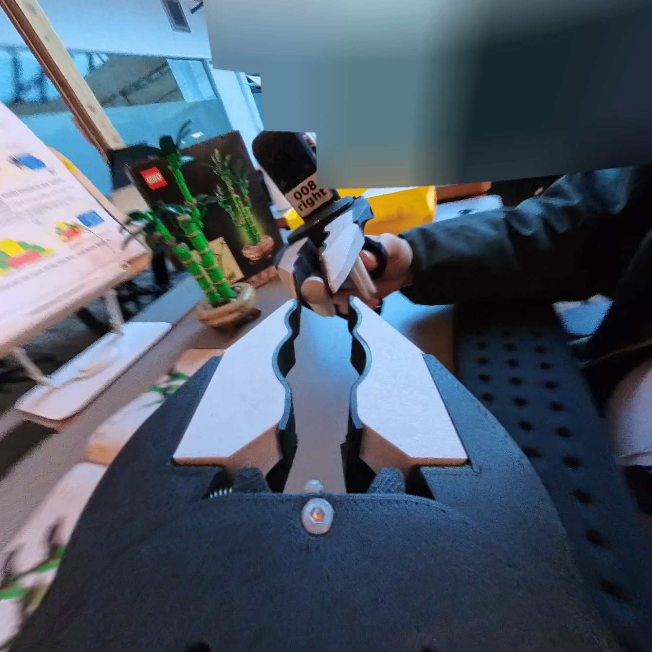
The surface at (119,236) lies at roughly 46 centimetres from the camera.
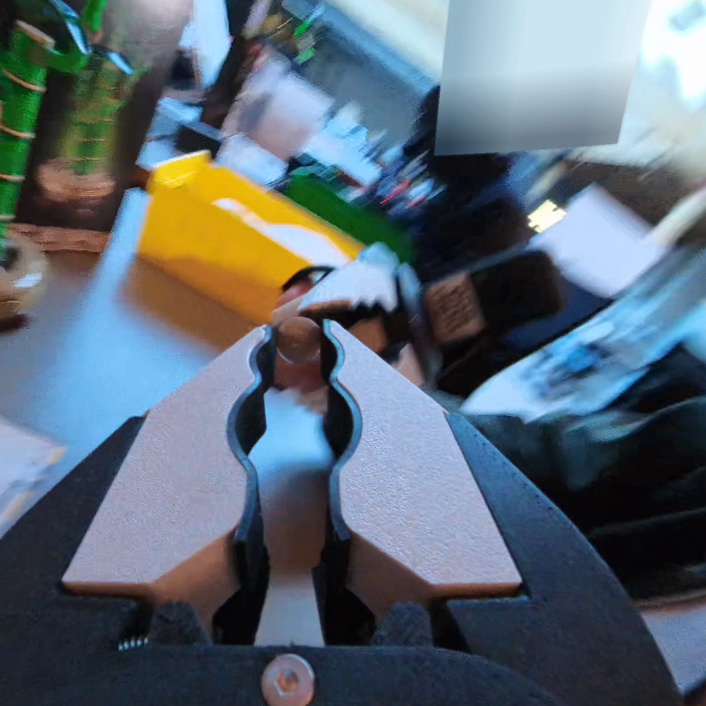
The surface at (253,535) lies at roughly 8 centimetres from the camera.
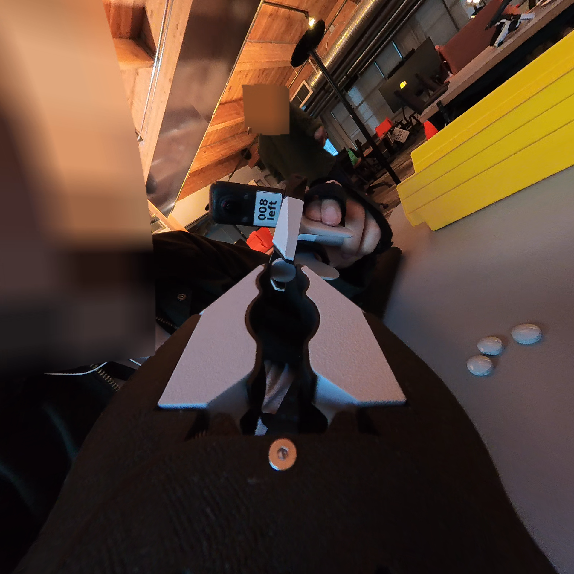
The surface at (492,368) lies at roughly 18 centimetres from the camera.
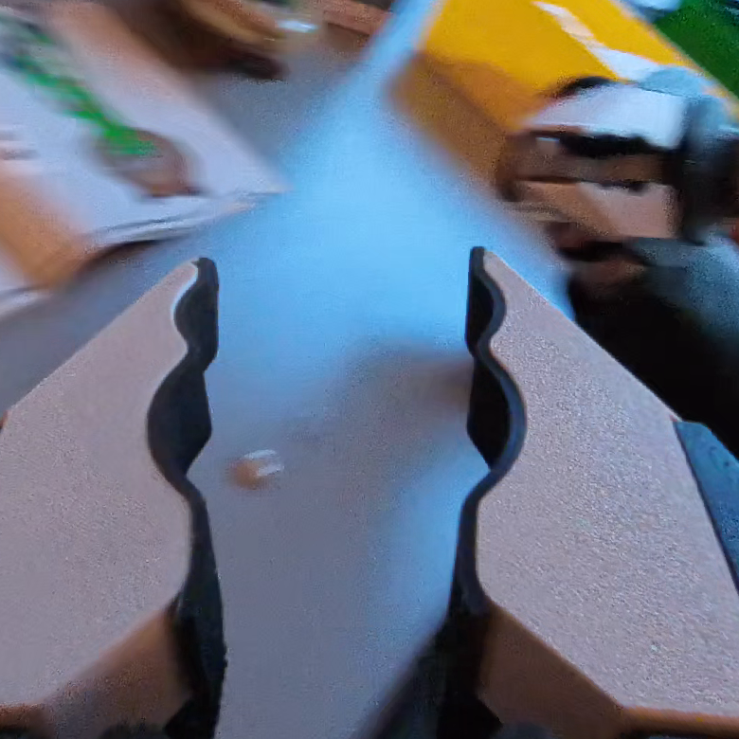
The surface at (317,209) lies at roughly 46 centimetres from the camera.
